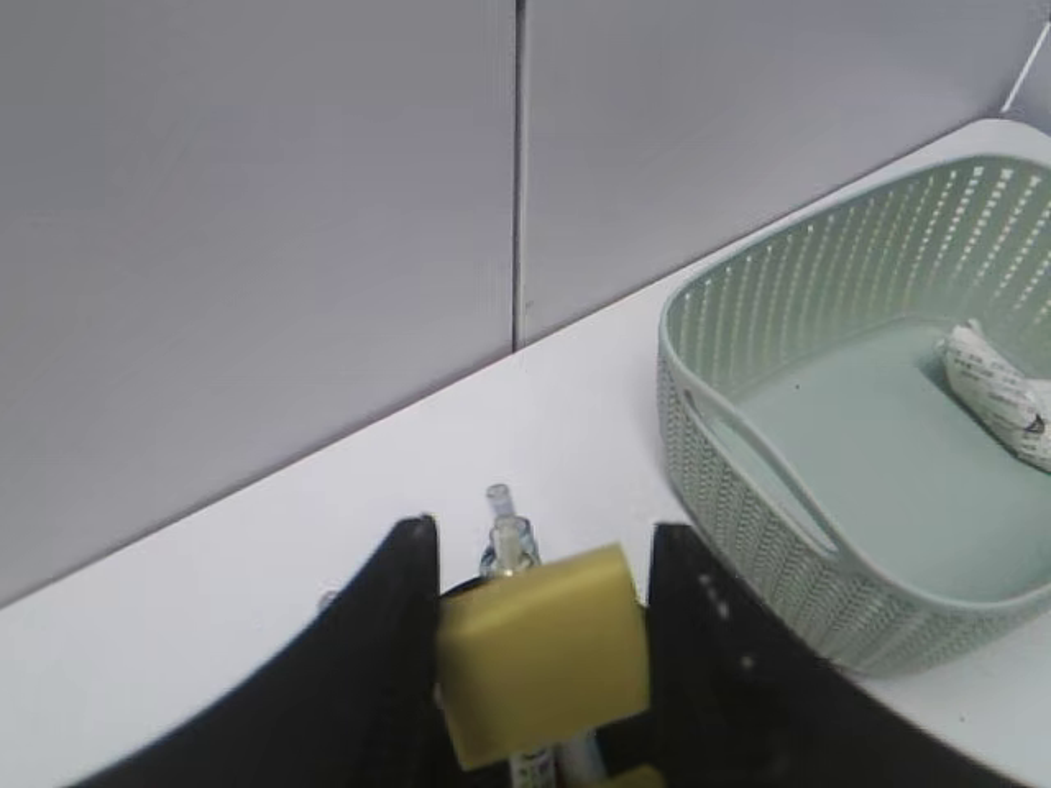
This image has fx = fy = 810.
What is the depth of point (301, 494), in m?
0.34
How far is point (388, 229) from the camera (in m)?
0.30
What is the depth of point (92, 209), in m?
0.23
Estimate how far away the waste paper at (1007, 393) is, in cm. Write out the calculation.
Physical size ≈ 2.7 cm
Opposite edges: (983, 424), (1023, 374)
Size in pixels = √((1023 - 983)² + (424 - 374)²) = 64 px
Distance from the camera = focal length × physical size / size in pixels = 810 × 2.7 / 64 = 34.2 cm
